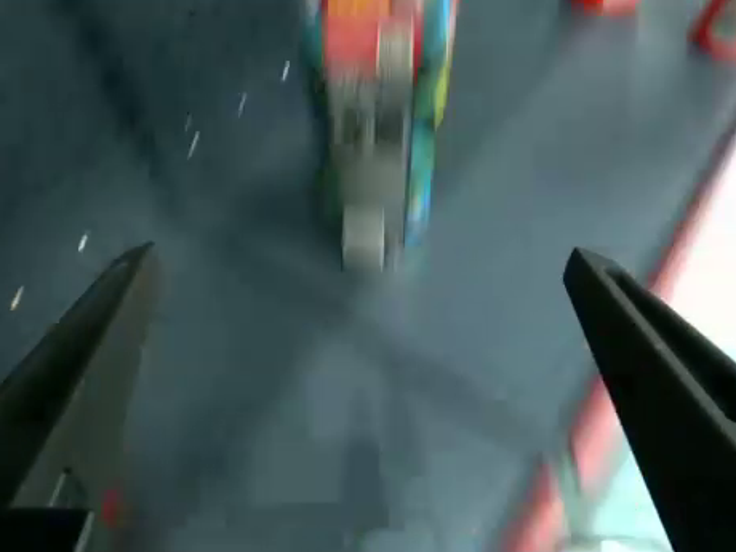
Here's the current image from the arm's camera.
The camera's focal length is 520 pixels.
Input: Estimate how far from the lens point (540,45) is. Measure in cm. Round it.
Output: 49 centimetres
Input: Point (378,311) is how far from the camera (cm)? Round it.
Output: 33 centimetres
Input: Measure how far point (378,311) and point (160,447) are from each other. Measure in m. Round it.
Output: 0.15 metres
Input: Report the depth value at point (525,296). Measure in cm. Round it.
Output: 33 centimetres
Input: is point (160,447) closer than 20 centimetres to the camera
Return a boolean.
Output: False
